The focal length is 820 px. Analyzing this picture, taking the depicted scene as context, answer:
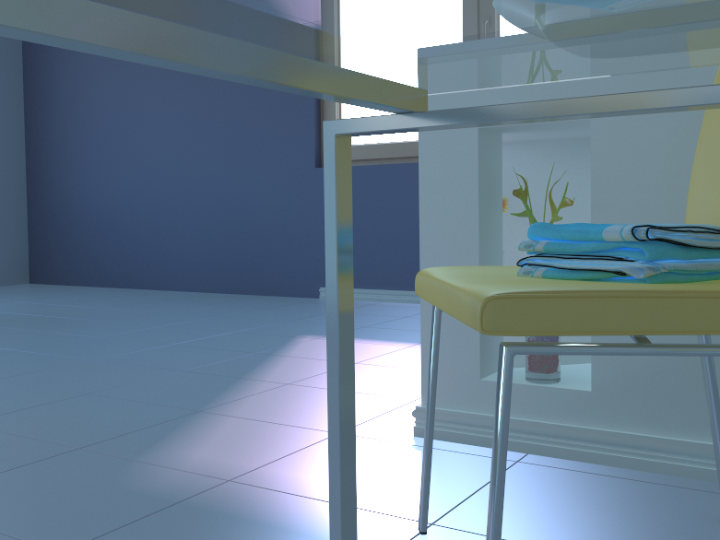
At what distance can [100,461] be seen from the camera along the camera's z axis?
1.53 metres

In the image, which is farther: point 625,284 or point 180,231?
point 180,231

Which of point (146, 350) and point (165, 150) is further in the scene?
point (165, 150)

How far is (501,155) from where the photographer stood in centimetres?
170

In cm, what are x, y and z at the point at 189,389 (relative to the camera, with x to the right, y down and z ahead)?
(-45, 32, 216)

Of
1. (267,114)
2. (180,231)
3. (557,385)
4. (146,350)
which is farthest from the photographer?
(180,231)

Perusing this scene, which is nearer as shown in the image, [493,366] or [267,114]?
[493,366]

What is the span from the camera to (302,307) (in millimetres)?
4060

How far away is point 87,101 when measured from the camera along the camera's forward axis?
17.5 ft

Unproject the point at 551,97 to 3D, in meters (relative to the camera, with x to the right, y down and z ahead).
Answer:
(0.35, -0.32, 1.51)

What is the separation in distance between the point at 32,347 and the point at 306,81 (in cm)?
256

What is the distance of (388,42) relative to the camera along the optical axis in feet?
1.89

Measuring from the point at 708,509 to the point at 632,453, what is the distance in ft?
0.66

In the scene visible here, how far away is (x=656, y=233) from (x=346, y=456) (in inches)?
16.0

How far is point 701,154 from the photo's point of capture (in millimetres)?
1154

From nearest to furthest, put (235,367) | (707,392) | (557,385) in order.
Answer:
1. (707,392)
2. (557,385)
3. (235,367)

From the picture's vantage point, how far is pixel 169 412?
75.3 inches

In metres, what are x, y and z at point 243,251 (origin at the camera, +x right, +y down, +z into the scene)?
(-0.67, -0.11, 4.72)

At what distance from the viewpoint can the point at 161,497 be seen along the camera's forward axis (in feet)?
4.39

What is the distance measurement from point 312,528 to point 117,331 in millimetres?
2274

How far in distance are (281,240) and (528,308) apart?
12.6ft

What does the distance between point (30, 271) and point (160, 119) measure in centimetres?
164

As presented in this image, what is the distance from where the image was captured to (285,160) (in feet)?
14.9
